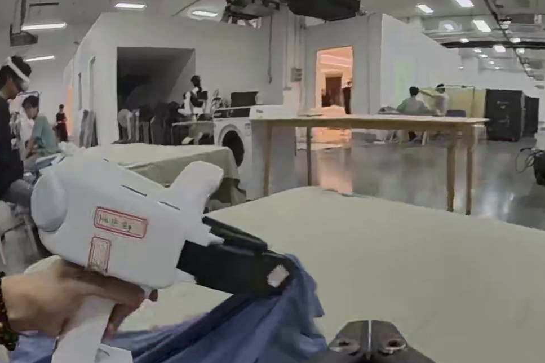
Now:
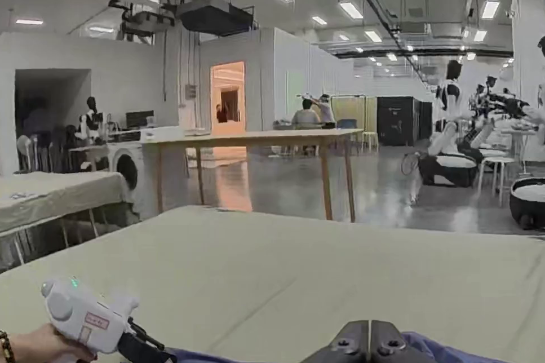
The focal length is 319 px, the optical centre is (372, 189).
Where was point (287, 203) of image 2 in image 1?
[390, 191]
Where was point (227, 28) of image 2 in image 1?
[334, 13]
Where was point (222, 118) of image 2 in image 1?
[326, 102]
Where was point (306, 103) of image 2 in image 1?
[413, 91]
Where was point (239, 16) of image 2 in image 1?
[345, 1]
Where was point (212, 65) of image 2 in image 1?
[318, 50]
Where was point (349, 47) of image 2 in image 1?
[455, 37]
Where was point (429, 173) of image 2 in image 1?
[543, 172]
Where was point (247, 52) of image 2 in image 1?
[354, 37]
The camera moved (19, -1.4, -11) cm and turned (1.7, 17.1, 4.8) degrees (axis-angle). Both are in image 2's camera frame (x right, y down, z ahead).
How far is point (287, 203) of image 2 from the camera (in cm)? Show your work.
Same point in image 1: (390, 191)
Lens distortion: small
Corrected for the turn = (390, 191) rotated by (-1.7, -17.1, -4.8) degrees = (294, 203)
Parallax in x = 294 − 287 = 7 px, too small to triangulate
Estimated depth ≈ 337.4 cm
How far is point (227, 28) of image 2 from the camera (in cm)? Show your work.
Same point in image 1: (334, 13)
Lens distortion: too large to triangulate
Estimated depth ≈ 643.6 cm
